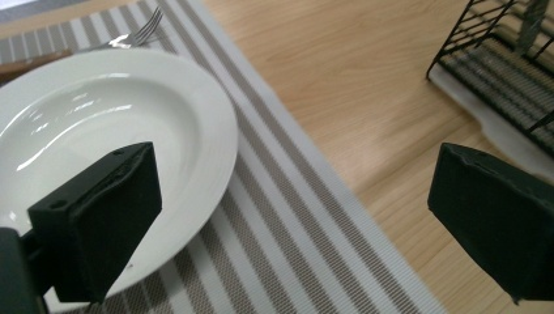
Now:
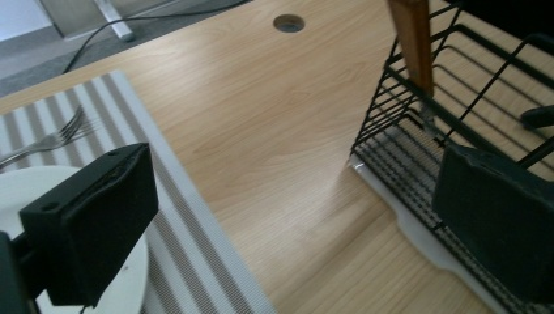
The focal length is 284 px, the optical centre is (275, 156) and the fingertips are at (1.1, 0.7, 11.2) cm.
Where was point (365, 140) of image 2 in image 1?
[450, 52]
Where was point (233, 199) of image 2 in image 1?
[309, 101]
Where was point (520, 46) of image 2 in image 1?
out of view
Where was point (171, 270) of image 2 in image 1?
[252, 158]
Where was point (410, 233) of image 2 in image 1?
[498, 141]
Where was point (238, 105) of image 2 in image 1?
[309, 24]
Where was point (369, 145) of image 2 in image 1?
[454, 59]
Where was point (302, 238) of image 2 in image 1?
[380, 140]
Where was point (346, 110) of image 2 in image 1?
[420, 36]
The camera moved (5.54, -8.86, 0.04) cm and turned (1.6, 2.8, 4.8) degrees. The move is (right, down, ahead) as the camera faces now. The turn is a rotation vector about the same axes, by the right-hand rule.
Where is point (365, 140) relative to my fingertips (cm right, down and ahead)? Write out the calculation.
In image 1: (450, 52)
Lens distortion: small
Without the rotation = (450, 52) rotated by (-1.6, -2.8, -4.8) degrees = (421, 50)
Disparity in y = 50 - 140 = -90 px
Pixels from centre = 50 - 156 = -106 px
Depth = (focal length * move down - pixels from centre * move ahead) / disparity = (284 * (-8.86) - (-106) * 0.04) / (-90) = (-2516.24 - (-4.24)) / (-90) = -2512 / (-90) = 27.9 cm
Right of the camera = (x - centre x) * depth / focal length = (365 - 275) * 27.9 / 284 = 8.8 cm
Down from the camera = (y - centre y) * depth / focal length = (140 - 156) * 27.9 / 284 = -1.6 cm
From the fingertips = (right, down, depth) - fingertips = (8.8, -1.6, 27.9) - (1.1, 0.7, 11.2) = (7.7, -2.3, 16.7) cm
Would closing now pinch that exact spot? no
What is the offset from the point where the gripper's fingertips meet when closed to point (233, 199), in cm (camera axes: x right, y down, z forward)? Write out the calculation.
In image 1: (309, 101)
Lens distortion: small
Without the rotation = (309, 101) rotated by (-1.6, -2.8, -4.8) degrees = (291, 107)
Disparity in y = 107 - 199 = -92 px
Pixels from centre = 107 - 156 = -49 px
Depth = (focal length * move down - pixels from centre * move ahead) / disparity = (284 * (-8.86) - (-49) * 0.04) / (-92) = (-2516.24 - (-1.96)) / (-92) = -2514.28 / (-92) = 27.3 cm
Right of the camera = (x - centre x) * depth / focal length = (233 - 275) * 27.3 / 284 = -4.0 cm
Down from the camera = (y - centre y) * depth / focal length = (199 - 156) * 27.3 / 284 = 4.1 cm
From the fingertips = (right, down, depth) - fingertips = (-4.0, 4.1, 27.3) - (1.1, 0.7, 11.2) = (-5.1, 3.4, 16.1) cm
Would closing now pinch that exact spot? no
